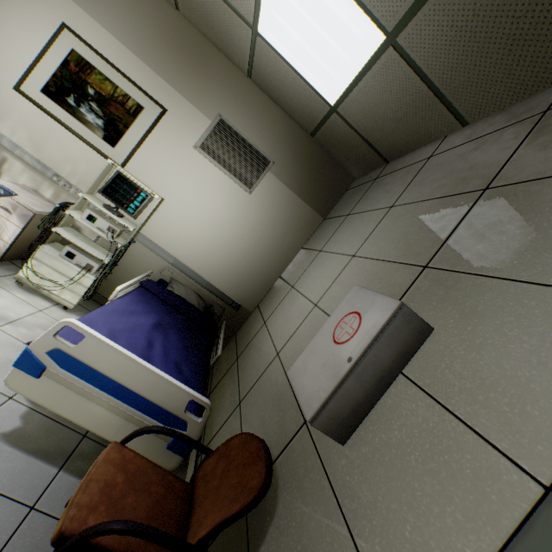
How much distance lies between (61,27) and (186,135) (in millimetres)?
1600

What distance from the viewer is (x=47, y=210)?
2846 mm

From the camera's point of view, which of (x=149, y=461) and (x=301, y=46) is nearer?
(x=149, y=461)

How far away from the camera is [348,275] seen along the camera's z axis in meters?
2.02

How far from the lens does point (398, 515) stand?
0.79 m

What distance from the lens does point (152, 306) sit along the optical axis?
2645 millimetres

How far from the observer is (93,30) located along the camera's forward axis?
3025 millimetres

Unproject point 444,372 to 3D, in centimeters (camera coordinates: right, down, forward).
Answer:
(58, 33, 94)

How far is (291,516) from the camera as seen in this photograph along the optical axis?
1089 millimetres

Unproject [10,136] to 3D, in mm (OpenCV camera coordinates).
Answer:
(-2915, -1531, 3033)

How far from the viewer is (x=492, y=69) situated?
1.56 metres

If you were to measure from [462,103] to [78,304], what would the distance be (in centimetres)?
395

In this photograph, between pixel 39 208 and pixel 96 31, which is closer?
pixel 39 208

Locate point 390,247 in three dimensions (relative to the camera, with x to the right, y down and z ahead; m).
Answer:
(0.74, -0.18, 1.78)

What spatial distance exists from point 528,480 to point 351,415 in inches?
21.4

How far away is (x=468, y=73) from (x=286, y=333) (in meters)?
2.10

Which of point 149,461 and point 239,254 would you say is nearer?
point 149,461

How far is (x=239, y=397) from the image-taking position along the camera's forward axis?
2.26 meters

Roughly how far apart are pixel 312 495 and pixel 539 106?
215 cm

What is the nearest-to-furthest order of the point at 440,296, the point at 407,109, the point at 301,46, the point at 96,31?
the point at 440,296, the point at 407,109, the point at 301,46, the point at 96,31

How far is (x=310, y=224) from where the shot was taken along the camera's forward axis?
12.2ft

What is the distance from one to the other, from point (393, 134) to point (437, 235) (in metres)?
1.54

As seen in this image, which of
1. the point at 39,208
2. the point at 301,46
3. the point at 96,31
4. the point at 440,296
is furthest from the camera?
the point at 96,31
